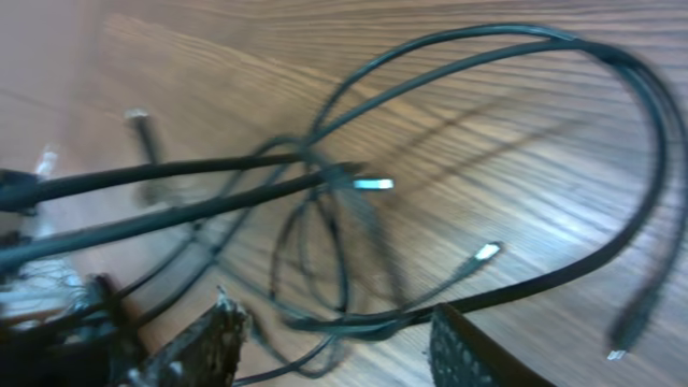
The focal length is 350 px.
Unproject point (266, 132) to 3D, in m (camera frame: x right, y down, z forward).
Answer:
(-0.078, -0.062, 0.364)

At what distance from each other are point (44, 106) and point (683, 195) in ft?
3.132

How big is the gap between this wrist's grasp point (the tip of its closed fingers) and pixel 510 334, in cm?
16.1

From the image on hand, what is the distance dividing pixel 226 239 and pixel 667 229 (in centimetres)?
34.8

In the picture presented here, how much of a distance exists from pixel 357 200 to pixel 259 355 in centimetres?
16.8

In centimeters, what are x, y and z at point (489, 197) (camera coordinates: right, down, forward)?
(9.8, 0.4, 22.9)

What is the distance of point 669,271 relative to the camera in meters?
0.175

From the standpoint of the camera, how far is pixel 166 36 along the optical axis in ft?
1.765

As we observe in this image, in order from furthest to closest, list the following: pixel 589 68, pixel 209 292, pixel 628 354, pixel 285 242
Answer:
pixel 209 292
pixel 285 242
pixel 589 68
pixel 628 354

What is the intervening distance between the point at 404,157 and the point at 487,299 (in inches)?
4.54

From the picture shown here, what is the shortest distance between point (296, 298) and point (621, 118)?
0.861 feet

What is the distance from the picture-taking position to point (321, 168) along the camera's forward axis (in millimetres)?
314

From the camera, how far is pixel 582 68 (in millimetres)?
212

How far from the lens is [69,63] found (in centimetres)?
70.3

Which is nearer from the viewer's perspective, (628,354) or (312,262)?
(628,354)

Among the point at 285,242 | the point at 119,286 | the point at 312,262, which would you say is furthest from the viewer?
the point at 119,286

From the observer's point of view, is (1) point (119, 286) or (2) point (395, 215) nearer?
(2) point (395, 215)

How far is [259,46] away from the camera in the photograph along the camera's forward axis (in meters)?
0.398

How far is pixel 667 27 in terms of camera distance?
0.634 ft

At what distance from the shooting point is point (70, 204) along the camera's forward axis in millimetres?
628

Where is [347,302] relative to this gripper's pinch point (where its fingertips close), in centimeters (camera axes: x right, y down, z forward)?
(0.6, 5.2, 17.9)

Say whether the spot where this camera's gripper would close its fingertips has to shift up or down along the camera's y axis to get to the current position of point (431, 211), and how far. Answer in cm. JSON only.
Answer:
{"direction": "up", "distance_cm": 2.1}

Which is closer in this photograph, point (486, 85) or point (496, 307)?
point (496, 307)

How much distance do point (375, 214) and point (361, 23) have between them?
0.585ft

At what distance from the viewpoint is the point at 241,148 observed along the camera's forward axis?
0.382 m

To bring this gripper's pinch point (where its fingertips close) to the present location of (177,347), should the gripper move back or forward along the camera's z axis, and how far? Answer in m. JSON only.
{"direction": "back", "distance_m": 0.028}

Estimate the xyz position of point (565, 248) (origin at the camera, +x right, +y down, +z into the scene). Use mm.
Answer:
(130, 33, 201)
